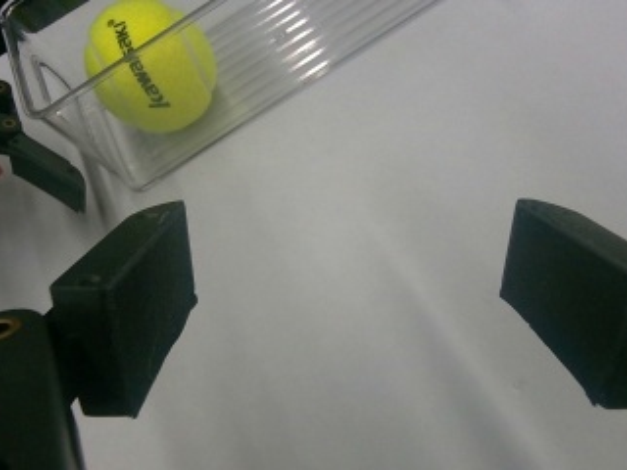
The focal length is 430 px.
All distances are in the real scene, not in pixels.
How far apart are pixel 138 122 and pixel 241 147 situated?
57 mm

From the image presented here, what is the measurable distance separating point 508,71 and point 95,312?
22.7 cm

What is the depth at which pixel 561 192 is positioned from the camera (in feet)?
0.612

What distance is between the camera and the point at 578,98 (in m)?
0.203

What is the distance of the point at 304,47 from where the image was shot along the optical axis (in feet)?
0.862

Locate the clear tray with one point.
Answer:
(296, 59)

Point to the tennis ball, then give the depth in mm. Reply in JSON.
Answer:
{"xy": [151, 65], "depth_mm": 206}

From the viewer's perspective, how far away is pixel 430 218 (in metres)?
0.198

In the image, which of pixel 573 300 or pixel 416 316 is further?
pixel 416 316

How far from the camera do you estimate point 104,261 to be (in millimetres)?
73

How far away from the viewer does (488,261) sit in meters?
0.183

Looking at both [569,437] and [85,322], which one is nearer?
[85,322]

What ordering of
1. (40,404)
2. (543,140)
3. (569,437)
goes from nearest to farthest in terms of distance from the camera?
(40,404), (569,437), (543,140)

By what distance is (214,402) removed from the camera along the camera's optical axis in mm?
189

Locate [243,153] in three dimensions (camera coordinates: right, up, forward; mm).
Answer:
(-40, 46, 244)

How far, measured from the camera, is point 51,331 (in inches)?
2.67

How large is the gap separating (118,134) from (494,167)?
22.5 centimetres

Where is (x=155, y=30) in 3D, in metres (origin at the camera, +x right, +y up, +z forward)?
(-0.077, 0.100, 0.208)

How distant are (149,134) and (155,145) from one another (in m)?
0.011
